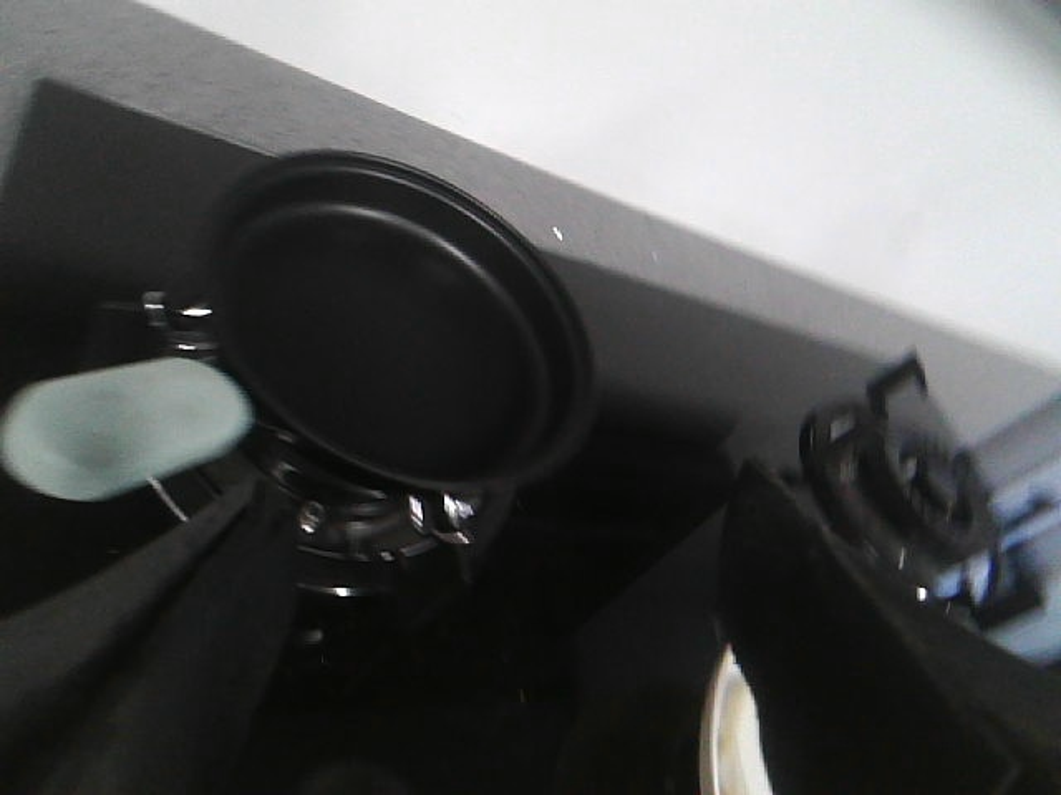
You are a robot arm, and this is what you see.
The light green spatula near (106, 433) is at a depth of 19.0 centimetres.
